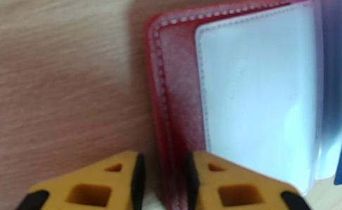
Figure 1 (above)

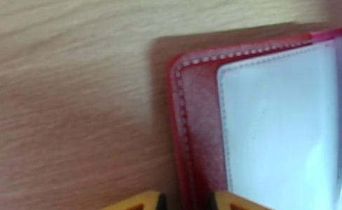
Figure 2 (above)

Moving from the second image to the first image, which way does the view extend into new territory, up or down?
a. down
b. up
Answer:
a
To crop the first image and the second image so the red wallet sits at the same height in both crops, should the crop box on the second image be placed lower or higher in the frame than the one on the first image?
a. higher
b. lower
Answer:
b
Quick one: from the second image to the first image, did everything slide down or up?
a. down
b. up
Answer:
b
